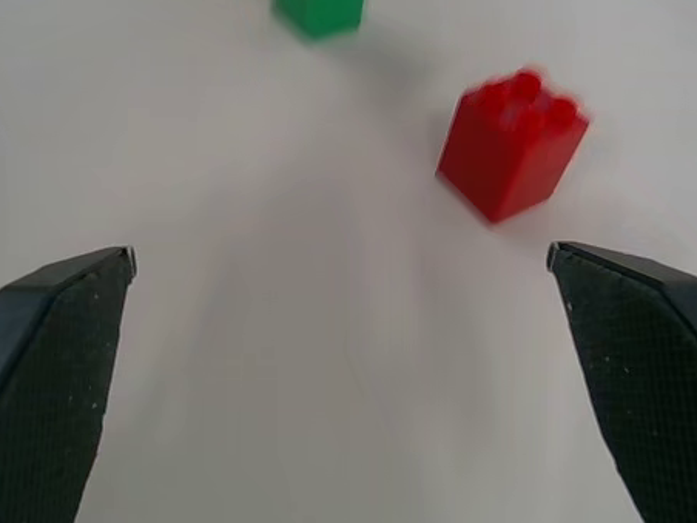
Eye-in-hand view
Out of the spot at (53, 281) and the spot at (480, 107), the one further from the camera is the spot at (480, 107).
Out of the spot at (690, 440) and the spot at (113, 327), the one further from the camera is the spot at (113, 327).
Out of the spot at (489, 172) and the spot at (373, 386), the one further from the camera is the spot at (489, 172).
The distance from the spot at (523, 150) to the spot at (373, 386) is 8.6 centimeters.
The spot at (523, 150) has a depth from the camera of 19.1 centimeters.
Measured in 3D, the distance from the spot at (480, 107) to the spot at (489, 172) is 2.2 centimeters.
